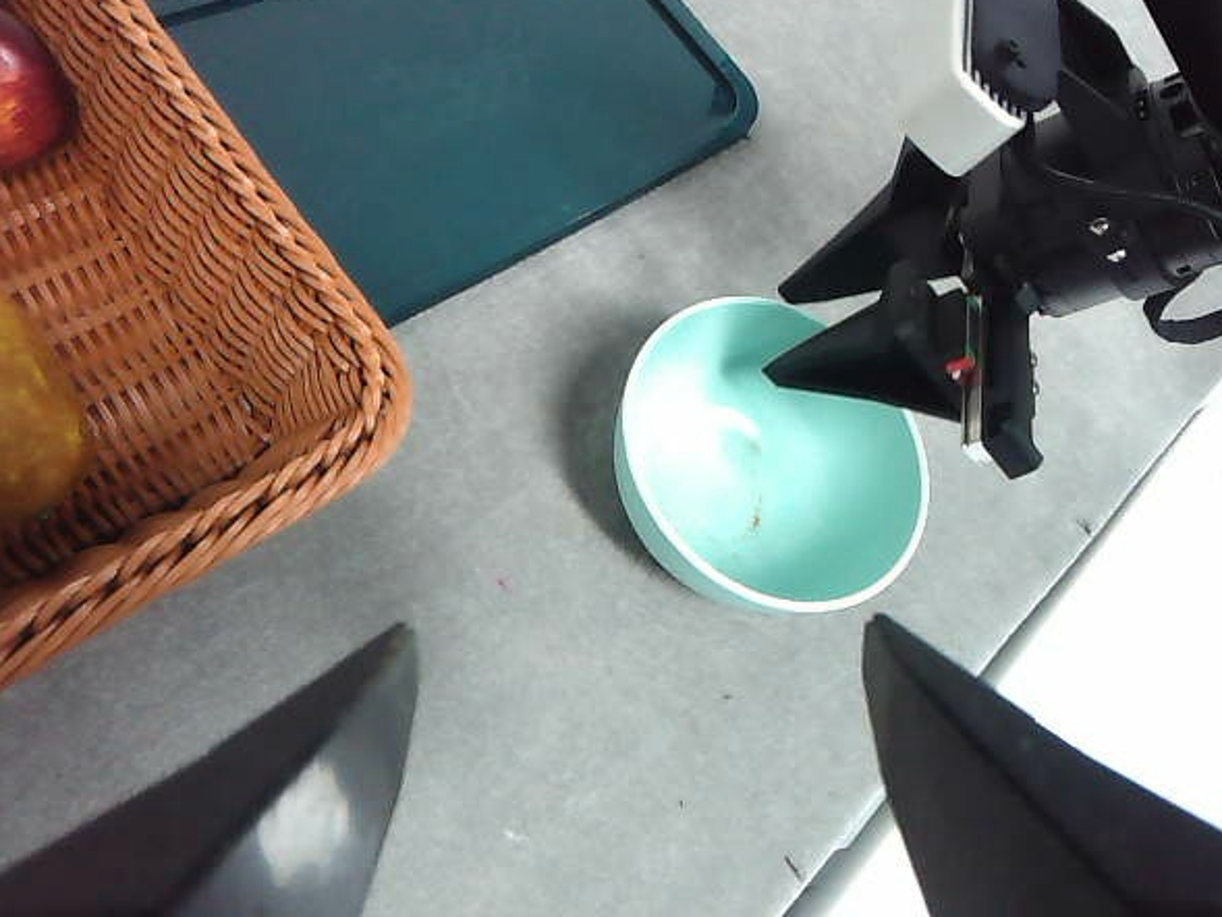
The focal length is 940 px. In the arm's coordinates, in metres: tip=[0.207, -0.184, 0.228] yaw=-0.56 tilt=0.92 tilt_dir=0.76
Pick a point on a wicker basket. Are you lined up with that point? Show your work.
Wicker basket: at (193, 295)
Spot straight below the gripper: (445, 836)
Offset right in the image ~ -0.104 m
Offset up in the image ~ 0.160 m
Image right, in the arm's axes = (cos(yaw), sin(yaw)) = (cos(-0.56), sin(-0.56)) = (0.847, -0.531)
Image up, in the arm's axes = (-sin(yaw), cos(yaw)) = (0.531, 0.847)
Move = offset right * image right + offset up * image up = -0.104 * (0.847, -0.531) + 0.160 * (0.531, 0.847) = (-0.003, 0.191) m
Goal = tip + move = (0.207, -0.184) + (-0.003, 0.191) = (0.204, 0.007) m
Length of the move = sqrt((-0.003)**2 + 0.191**2) = 0.191 m
Lined up (within 0.02 m)? 0.191 >= 0.02, so no
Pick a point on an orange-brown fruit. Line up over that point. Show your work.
Orange-brown fruit: at (9, 407)
Spot straight below the gripper: (445, 836)
Offset right in the image ~ -0.131 m
Offset up in the image ~ 0.092 m
Image right, in the arm's axes = (cos(yaw), sin(yaw)) = (cos(-0.56), sin(-0.56)) = (0.847, -0.531)
Image up, in the arm's axes = (-sin(yaw), cos(yaw)) = (0.531, 0.847)
Move = offset right * image right + offset up * image up = -0.131 * (0.847, -0.531) + 0.092 * (0.531, 0.847) = (-0.062, 0.147) m
Goal = tip + move = (0.207, -0.184) + (-0.062, 0.147) = (0.145, -0.037) m
Length of the move = sqrt((-0.062)**2 + 0.147**2) = 0.160 m
Lined up already (within 0.02 m)? 0.160 >= 0.02, so no
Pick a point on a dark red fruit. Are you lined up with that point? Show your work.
Dark red fruit: at (9, 100)
Spot straight below the gripper: (445, 836)
Offset right in the image ~ -0.159 m
Offset up in the image ~ 0.192 m
Image right, in the arm's axes = (cos(yaw), sin(yaw)) = (cos(-0.56), sin(-0.56)) = (0.847, -0.531)
Image up, in the arm's axes = (-sin(yaw), cos(yaw)) = (0.531, 0.847)
Move = offset right * image right + offset up * image up = -0.159 * (0.847, -0.531) + 0.192 * (0.531, 0.847) = (-0.033, 0.247) m
Goal = tip + move = (0.207, -0.184) + (-0.033, 0.247) = (0.174, 0.063) m
Length of the move = sqrt((-0.033)**2 + 0.247**2) = 0.249 m
Lined up (within 0.02 m)? 0.249 >= 0.02, so no
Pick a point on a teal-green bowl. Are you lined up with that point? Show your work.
Teal-green bowl: at (776, 480)
Spot straight below the gripper: (445, 836)
Offset right in the image ~ 0.124 m
Offset up in the image ~ 0.140 m
Image right, in the arm's axes = (cos(yaw), sin(yaw)) = (cos(-0.56), sin(-0.56)) = (0.847, -0.531)
Image up, in the arm's axes = (-sin(yaw), cos(yaw)) = (0.531, 0.847)
Move = offset right * image right + offset up * image up = 0.124 * (0.847, -0.531) + 0.140 * (0.531, 0.847) = (0.179, 0.053) m
Goal = tip + move = (0.207, -0.184) + (0.179, 0.053) = (0.386, -0.131) m
Length of the move = sqrt(0.179**2 + 0.053**2) = 0.187 m
Lined up (within 0.02 m)? 0.187 >= 0.02, so no
